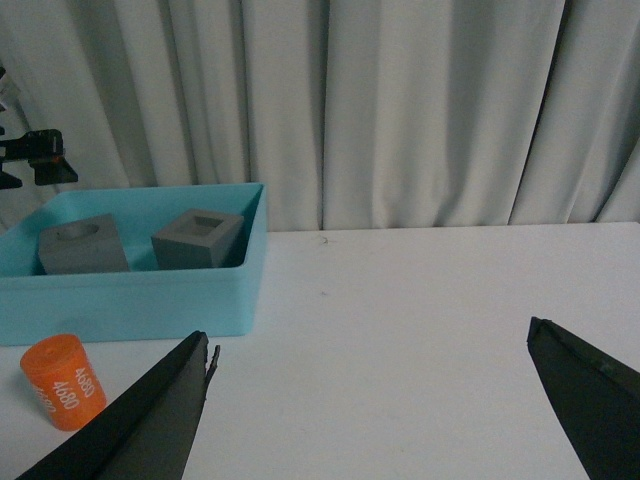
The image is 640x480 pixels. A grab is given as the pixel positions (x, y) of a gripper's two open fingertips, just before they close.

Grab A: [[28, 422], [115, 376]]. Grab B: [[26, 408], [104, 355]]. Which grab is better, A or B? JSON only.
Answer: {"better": "B", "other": "slips"}

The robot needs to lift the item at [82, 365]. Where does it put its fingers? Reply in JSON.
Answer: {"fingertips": [[19, 399], [101, 356]]}

